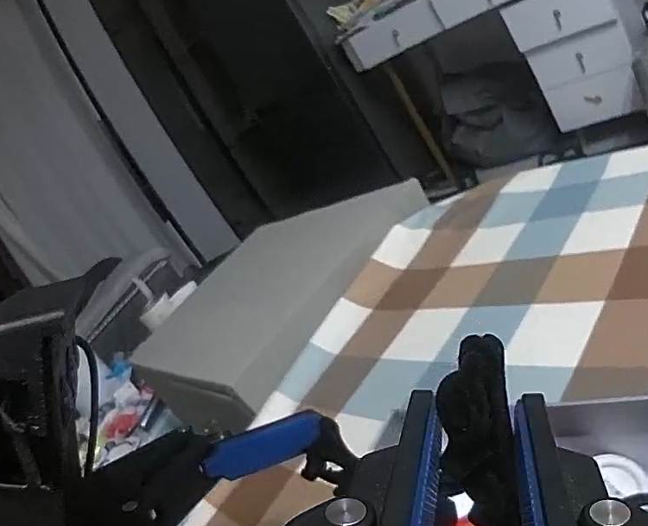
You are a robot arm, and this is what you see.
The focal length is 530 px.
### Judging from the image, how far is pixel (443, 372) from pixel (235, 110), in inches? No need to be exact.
Approximately 90 in.

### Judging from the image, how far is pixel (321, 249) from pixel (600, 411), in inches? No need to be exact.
Approximately 19 in.

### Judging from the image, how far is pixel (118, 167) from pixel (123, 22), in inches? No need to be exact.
Approximately 38 in.

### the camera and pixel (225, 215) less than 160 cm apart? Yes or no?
no

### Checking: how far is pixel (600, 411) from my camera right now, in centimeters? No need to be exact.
Estimated at 20 cm.

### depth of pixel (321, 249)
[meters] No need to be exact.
Depth: 0.66 m.

